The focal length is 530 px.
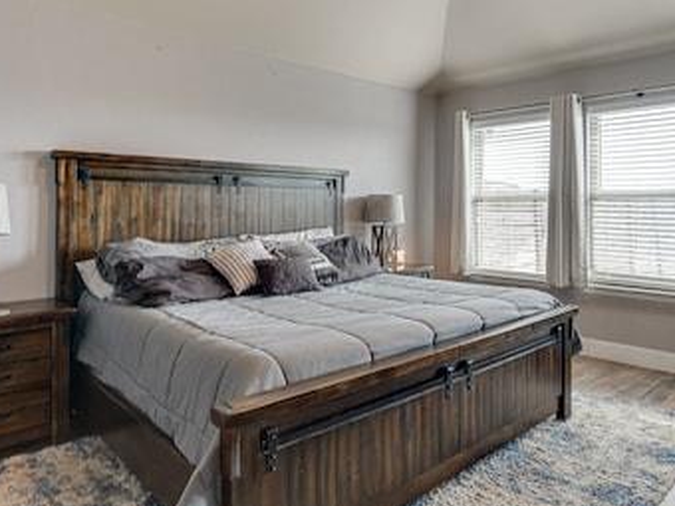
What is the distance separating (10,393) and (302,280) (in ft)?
5.00

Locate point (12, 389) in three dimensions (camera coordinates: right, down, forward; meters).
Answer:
(-1.57, 0.65, 3.04)

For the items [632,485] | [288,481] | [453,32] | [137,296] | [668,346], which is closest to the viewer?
[288,481]

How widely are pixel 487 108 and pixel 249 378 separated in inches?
158

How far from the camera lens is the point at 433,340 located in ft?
7.63

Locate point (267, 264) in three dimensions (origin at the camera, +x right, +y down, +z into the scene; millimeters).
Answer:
(-395, 54, 3356)

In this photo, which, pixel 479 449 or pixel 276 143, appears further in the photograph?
pixel 276 143

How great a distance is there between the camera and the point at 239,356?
196 cm

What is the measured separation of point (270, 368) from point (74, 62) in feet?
8.70

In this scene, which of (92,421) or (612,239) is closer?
(92,421)

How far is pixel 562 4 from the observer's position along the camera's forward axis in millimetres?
3627

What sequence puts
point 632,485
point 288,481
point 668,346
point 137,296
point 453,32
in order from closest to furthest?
point 288,481
point 632,485
point 137,296
point 668,346
point 453,32

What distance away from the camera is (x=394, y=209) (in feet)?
15.6

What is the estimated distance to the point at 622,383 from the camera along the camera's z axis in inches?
143

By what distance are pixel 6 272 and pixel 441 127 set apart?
387cm

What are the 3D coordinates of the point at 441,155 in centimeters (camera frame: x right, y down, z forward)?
(113, -104, 546)

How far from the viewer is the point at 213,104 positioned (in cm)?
408

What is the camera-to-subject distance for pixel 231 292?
10.7 feet

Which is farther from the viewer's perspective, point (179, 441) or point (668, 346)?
point (668, 346)

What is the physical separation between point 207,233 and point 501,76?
2.97 meters

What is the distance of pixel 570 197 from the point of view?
424 centimetres

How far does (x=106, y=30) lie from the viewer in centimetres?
357

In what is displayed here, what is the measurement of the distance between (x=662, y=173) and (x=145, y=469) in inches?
152
